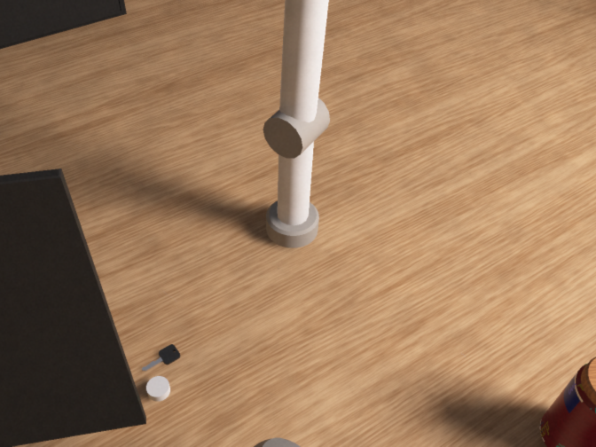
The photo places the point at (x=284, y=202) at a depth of 83 centimeters.
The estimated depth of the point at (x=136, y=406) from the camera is 57 centimeters.
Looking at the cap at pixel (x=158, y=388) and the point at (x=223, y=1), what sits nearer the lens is the cap at pixel (x=158, y=388).
